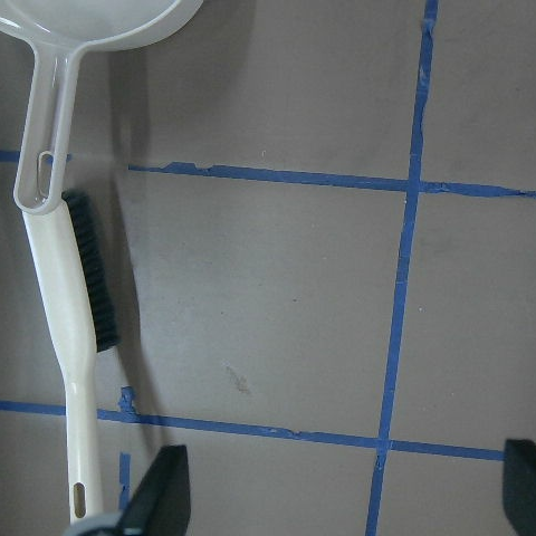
Q1. Project the fingertip-to-handle seen at [47, 128] vector onto the approach axis: how long is it? [millimetres] Roughly is fine.
A1. 240 mm

Q2. Can you confirm the handle seen at [47, 128] lies to the right of the end effector? Answer yes or no.
A2. no

